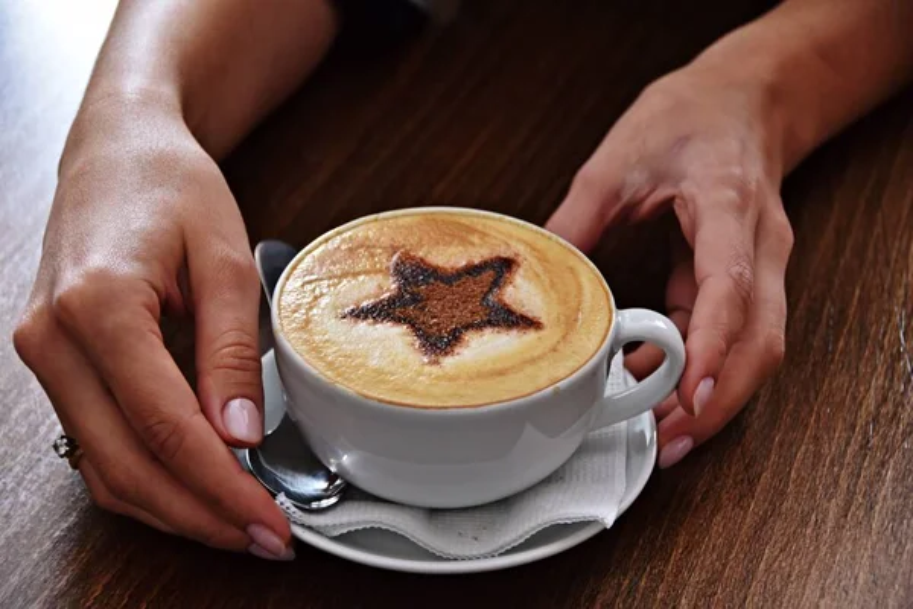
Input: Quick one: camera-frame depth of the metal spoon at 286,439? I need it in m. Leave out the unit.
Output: 0.562
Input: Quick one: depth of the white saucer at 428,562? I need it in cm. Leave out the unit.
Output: 51.3
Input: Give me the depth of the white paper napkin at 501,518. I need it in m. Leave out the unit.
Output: 0.535
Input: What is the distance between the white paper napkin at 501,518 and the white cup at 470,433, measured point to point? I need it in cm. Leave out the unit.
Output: 4.1
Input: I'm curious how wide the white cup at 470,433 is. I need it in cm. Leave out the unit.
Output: 11.2
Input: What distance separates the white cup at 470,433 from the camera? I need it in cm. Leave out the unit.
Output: 50.8
